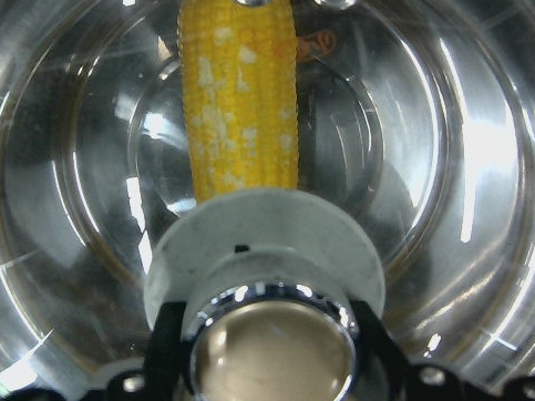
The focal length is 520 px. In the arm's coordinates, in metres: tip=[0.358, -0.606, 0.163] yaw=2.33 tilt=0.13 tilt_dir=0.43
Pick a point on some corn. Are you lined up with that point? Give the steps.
Corn: pixel (237, 49)
Where the gripper would land: (263, 329)
Gap right in the picture ~ -0.007 m
Gap up in the picture ~ 0.083 m
Picture right, in the arm's axes = (cos(yaw), sin(yaw)) = (cos(2.33), sin(2.33)) = (-0.688, 0.725)
Picture up, in the arm's axes = (-sin(yaw), cos(yaw)) = (-0.725, -0.688)
Move = gap right * picture right + gap up * picture up = -0.007 * (-0.688, 0.725) + 0.083 * (-0.725, -0.688) = (-0.055, -0.062) m
Goal = tip + move = (0.358, -0.606) + (-0.055, -0.062) = (0.303, -0.668) m
Length of the move = sqrt((-0.055)**2 + (-0.062)**2) = 0.083 m
Lined up (within 0.02 m)? 0.083 >= 0.02, so no
